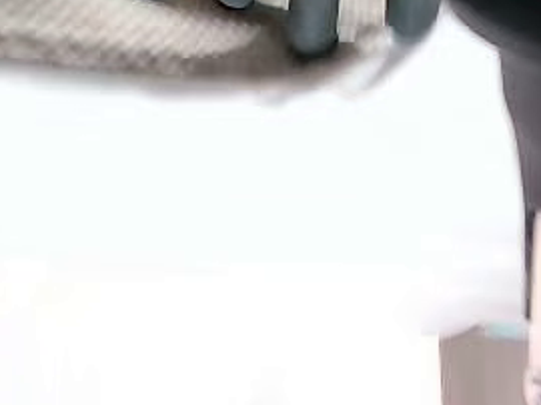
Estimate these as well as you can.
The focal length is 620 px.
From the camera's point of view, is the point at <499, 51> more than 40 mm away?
yes
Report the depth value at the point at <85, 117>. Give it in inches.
6.6 in.
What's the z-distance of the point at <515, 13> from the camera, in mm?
Its depth is about 71 mm.
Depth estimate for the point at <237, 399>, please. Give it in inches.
Roughly 57.6 in from the viewpoint.
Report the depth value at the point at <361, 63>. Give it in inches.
Somewhere near 6.4 in.
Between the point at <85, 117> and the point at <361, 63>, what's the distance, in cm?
Around 7.6 cm, point to point.
